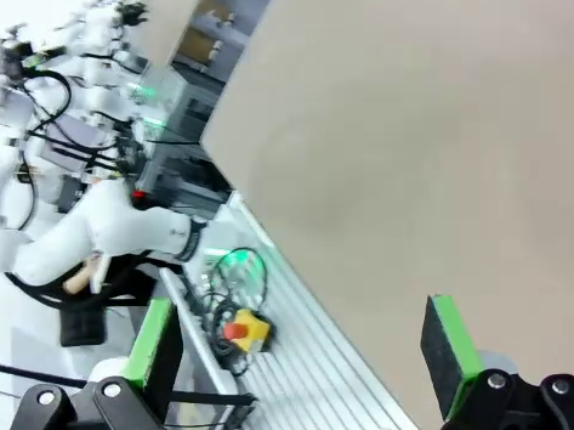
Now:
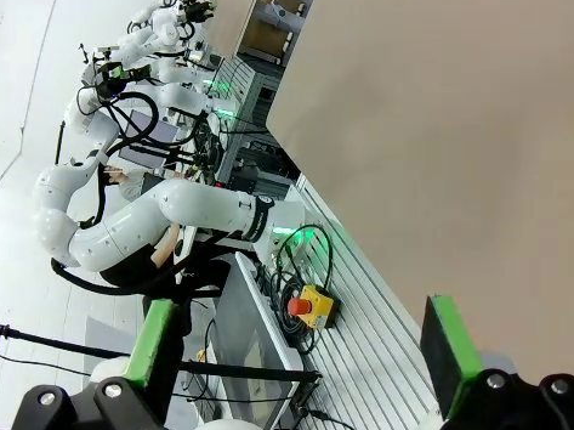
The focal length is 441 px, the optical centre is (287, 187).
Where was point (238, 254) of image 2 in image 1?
[166, 270]
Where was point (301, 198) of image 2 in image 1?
[234, 219]
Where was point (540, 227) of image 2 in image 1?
[492, 278]
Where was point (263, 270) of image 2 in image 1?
[193, 289]
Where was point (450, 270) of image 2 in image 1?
[401, 311]
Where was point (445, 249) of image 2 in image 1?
[396, 290]
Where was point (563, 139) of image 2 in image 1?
[519, 197]
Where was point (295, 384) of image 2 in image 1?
[229, 408]
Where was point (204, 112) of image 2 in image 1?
[130, 119]
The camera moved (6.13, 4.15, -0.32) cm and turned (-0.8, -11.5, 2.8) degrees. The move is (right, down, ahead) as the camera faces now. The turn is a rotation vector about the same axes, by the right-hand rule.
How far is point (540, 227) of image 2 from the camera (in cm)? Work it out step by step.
Same point in image 1: (492, 278)
Lens distortion: too large to triangulate
Estimated depth ≈ 40.8 cm
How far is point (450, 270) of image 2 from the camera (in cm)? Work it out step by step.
Same point in image 1: (401, 311)
Lens distortion: too large to triangulate
Estimated depth ≈ 51.2 cm
